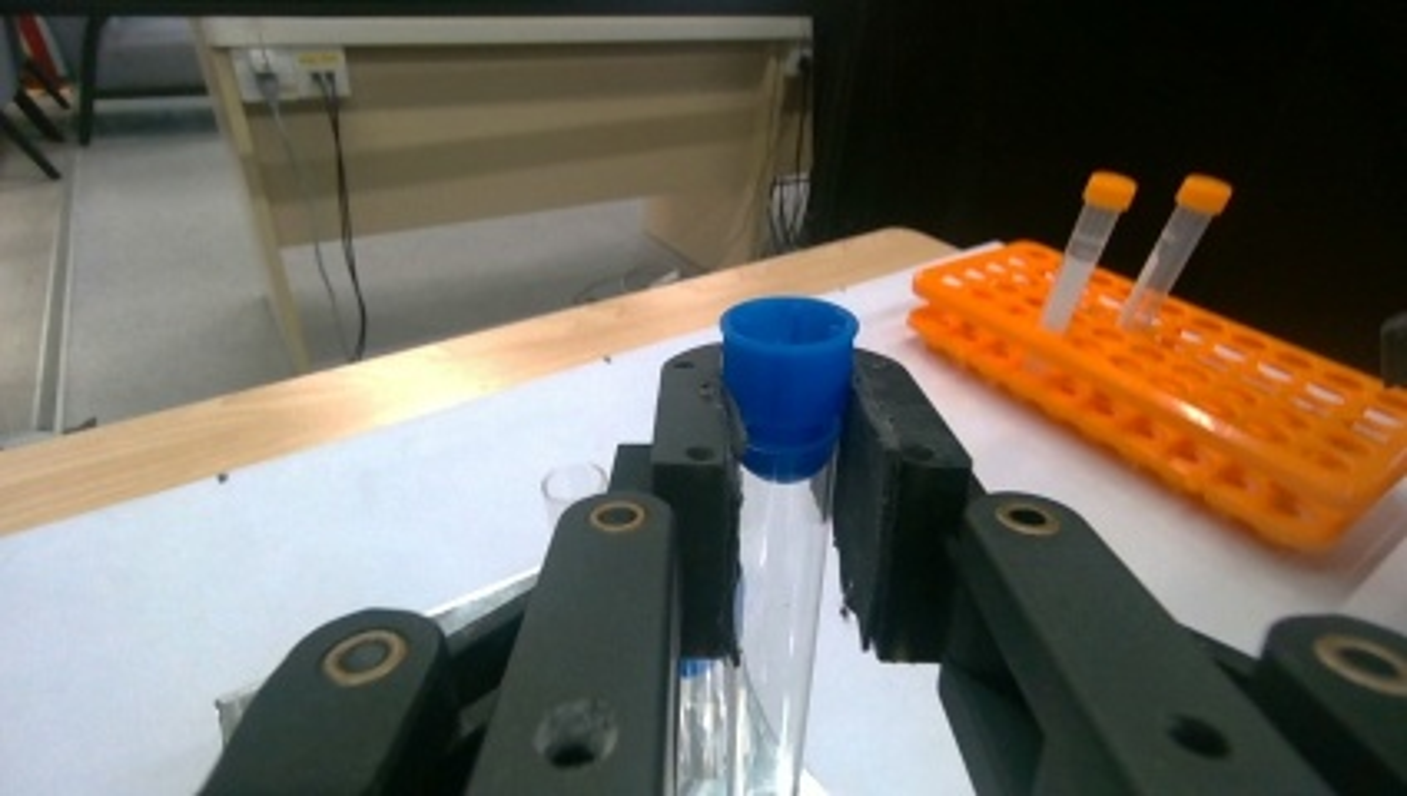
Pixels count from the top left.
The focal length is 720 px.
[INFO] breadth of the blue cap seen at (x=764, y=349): 1.6 cm
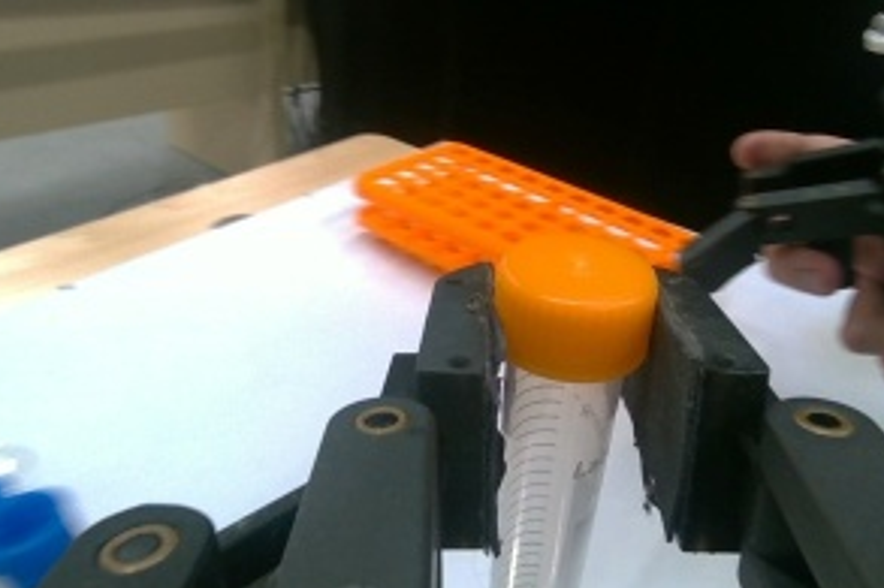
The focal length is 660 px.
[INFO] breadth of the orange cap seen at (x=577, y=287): 2.3 cm
